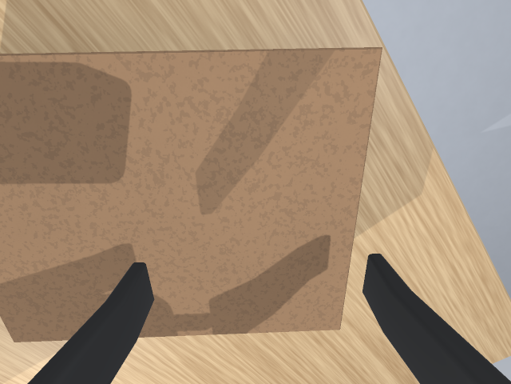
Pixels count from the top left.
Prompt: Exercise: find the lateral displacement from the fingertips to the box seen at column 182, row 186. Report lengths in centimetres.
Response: left by 3.7cm

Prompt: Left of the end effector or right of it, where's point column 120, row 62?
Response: left

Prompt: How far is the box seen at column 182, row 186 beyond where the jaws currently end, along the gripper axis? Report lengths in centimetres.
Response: 2.7cm

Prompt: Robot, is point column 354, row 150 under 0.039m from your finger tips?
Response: no

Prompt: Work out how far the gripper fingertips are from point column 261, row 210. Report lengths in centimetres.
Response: 3.5cm

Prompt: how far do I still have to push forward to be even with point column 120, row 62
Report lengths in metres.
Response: 0.027m

